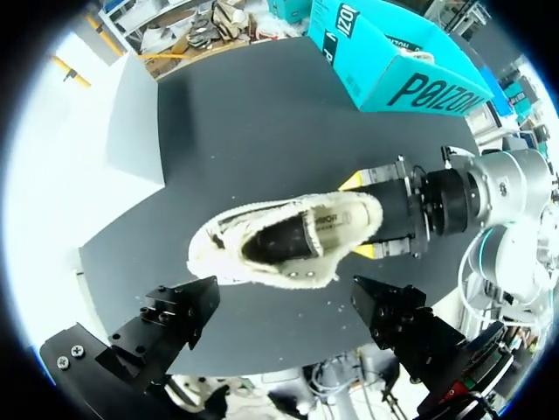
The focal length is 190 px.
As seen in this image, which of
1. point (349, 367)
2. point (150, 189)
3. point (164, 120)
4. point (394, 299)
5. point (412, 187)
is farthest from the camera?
point (349, 367)

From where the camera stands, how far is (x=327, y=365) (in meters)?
0.796

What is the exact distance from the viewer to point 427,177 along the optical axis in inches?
6.52

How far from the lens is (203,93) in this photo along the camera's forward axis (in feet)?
0.912

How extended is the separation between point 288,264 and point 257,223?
5.7 cm

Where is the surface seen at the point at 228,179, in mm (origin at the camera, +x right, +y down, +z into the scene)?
(-86, -54, 269)

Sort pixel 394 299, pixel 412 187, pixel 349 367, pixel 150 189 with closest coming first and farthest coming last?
1. pixel 394 299
2. pixel 412 187
3. pixel 150 189
4. pixel 349 367

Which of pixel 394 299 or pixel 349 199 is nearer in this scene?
pixel 394 299

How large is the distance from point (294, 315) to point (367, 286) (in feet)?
0.692

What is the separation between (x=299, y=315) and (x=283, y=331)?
39 millimetres

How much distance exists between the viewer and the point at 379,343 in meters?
0.063

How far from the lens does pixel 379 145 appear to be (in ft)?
0.906

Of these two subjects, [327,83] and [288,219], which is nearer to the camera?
[288,219]

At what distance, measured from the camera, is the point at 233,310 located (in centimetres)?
25.8

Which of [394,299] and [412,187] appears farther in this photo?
[412,187]

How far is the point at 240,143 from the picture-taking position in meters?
0.273

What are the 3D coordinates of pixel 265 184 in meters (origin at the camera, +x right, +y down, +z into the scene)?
(-0.029, -0.046, 0.270)

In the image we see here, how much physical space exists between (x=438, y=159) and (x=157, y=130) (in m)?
0.579

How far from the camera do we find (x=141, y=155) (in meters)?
0.211

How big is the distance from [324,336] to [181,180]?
0.352 metres

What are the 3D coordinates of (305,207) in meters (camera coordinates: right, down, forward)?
(0.019, -0.007, 0.168)

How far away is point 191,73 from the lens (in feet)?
0.923

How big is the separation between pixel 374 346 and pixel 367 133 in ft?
3.350
